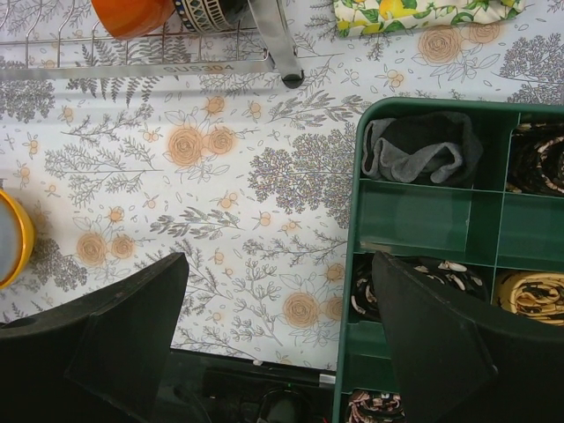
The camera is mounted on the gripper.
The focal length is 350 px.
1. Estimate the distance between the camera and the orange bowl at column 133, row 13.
27.7 cm
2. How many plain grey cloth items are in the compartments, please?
Just one
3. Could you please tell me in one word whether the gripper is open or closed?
Open
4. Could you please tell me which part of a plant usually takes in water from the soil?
The roots
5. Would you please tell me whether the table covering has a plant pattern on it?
Yes, it does
